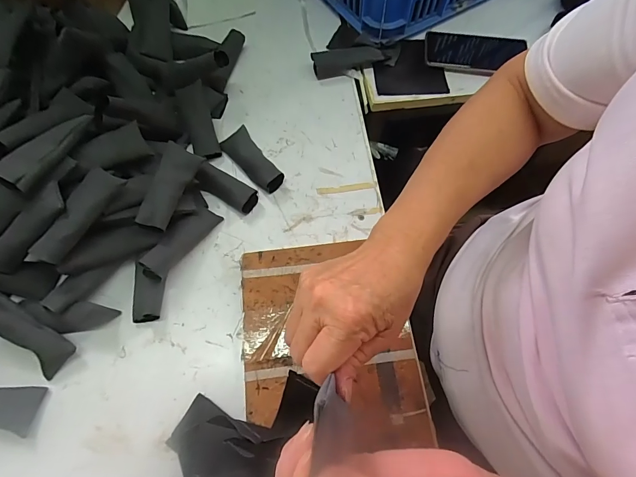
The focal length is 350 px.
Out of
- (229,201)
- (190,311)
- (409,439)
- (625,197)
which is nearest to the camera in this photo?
(625,197)

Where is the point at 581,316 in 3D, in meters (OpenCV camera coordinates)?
(0.161, 0.047, 0.210)

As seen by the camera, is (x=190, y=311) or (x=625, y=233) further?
(x=190, y=311)

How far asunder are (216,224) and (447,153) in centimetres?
28.9

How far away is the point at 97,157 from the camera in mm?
396

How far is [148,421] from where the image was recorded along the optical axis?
368 millimetres

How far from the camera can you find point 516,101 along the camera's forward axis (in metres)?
0.281

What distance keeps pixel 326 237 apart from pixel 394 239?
195 millimetres

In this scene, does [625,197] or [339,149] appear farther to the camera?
[339,149]

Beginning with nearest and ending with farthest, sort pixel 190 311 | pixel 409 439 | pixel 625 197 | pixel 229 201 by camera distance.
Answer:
pixel 625 197 → pixel 409 439 → pixel 190 311 → pixel 229 201

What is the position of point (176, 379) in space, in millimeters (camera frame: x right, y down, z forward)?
(-148, 146, 383)

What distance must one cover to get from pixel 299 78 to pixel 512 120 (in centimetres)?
35.0

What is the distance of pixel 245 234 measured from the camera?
44.1 centimetres

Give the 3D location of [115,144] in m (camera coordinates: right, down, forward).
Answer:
(-0.224, -0.105, 0.402)

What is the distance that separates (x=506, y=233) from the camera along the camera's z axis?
37.0 cm

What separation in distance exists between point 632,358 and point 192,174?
418 mm

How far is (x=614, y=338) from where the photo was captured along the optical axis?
0.640 feet

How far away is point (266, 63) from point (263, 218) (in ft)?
0.869

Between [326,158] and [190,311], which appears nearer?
[190,311]

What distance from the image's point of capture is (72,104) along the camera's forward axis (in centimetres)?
43.5

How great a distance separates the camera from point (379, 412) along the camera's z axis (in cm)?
35.2

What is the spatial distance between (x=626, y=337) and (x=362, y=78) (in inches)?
18.22

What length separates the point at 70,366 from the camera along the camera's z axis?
0.389m
